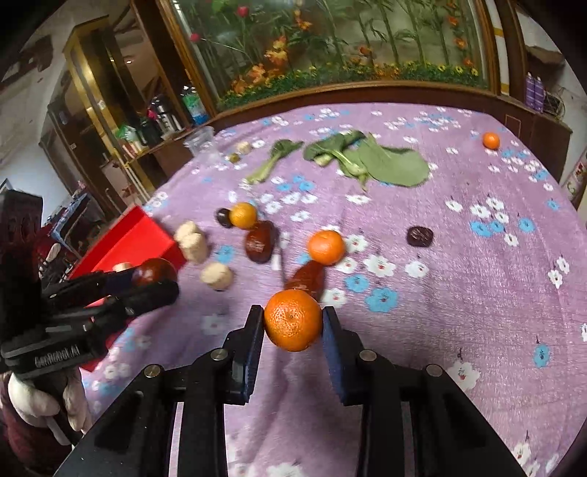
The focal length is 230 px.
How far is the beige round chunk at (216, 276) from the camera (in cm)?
23.0
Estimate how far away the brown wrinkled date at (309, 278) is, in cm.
19.3
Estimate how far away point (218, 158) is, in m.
0.487
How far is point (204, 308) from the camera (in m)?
0.212
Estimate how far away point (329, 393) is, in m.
0.131
